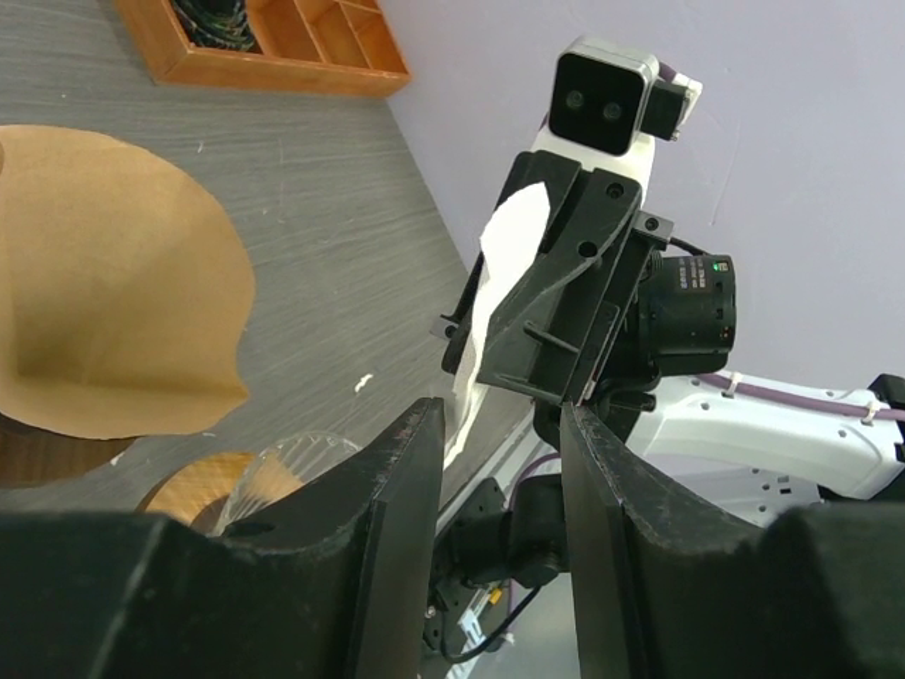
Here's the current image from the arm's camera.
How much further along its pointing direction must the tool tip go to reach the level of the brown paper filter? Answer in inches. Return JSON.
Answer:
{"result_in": 3.3}
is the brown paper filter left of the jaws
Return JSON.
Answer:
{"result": true}
